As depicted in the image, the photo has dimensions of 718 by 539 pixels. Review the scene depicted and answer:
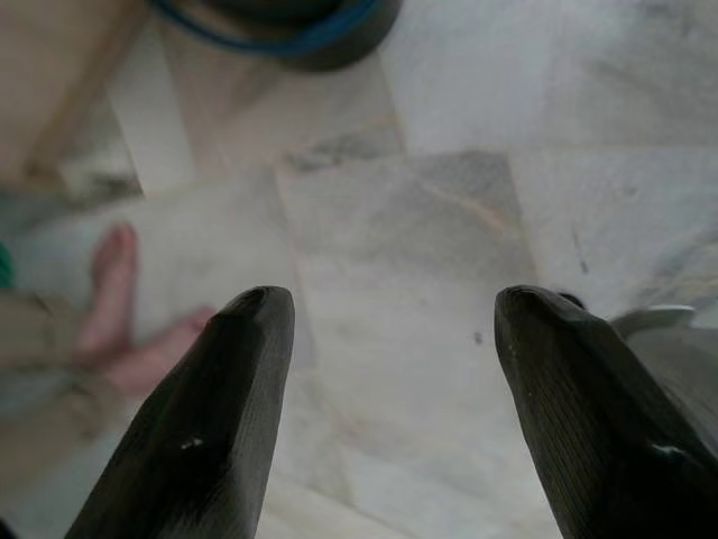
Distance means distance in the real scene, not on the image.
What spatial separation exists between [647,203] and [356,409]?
0.481 meters

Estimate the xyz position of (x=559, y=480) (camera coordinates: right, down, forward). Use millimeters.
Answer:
(31, 34, 72)

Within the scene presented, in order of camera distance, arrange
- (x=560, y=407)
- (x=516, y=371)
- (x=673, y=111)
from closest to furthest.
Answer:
(x=560, y=407)
(x=516, y=371)
(x=673, y=111)

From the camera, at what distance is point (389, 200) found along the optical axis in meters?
0.655

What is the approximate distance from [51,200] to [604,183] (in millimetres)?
929

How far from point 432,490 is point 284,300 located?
0.655 metres

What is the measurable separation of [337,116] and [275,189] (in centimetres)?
14.4

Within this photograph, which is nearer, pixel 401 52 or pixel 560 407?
pixel 560 407

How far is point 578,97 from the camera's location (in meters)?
0.588

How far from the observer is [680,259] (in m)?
0.563

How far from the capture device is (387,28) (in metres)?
0.639

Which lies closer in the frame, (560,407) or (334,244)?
(560,407)

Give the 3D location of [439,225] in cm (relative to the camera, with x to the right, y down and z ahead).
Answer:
(10.8, -5.3, 63.6)

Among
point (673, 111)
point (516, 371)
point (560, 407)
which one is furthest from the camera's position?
point (673, 111)

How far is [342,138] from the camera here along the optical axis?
67.3 centimetres

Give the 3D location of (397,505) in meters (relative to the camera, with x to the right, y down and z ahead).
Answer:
(0.054, 0.359, 0.673)

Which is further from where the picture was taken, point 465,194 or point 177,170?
point 177,170

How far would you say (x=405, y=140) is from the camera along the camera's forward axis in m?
0.647

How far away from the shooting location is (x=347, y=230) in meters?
0.674

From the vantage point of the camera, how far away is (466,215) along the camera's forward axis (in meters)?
0.626

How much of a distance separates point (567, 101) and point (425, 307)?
1.072ft

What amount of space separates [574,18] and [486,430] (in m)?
0.556

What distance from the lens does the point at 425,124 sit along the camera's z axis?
2.095 feet
